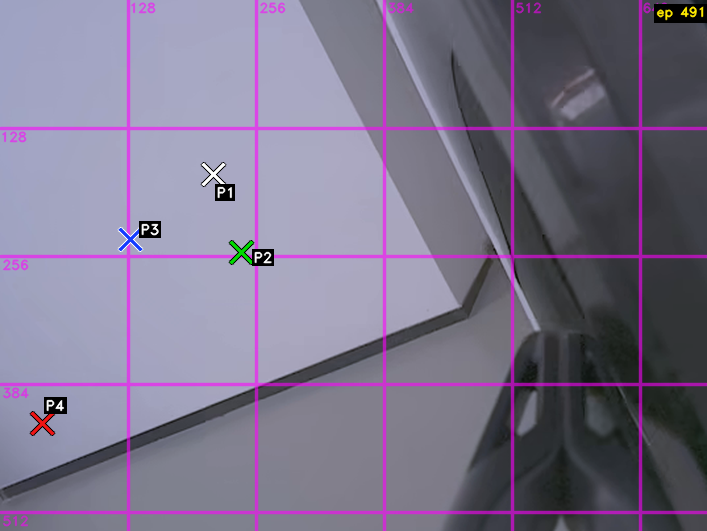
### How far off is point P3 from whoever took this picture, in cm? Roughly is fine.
Looks like 183 centimeters.

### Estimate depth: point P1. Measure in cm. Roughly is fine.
176 centimeters, roughly.

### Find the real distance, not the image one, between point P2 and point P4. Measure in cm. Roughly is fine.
72 centimeters

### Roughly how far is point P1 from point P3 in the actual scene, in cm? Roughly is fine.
Around 27 centimeters.

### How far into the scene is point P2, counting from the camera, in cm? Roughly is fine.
The camera is 183 centimeters from point P2.

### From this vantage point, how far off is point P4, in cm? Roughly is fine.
I'd say 202 centimeters.

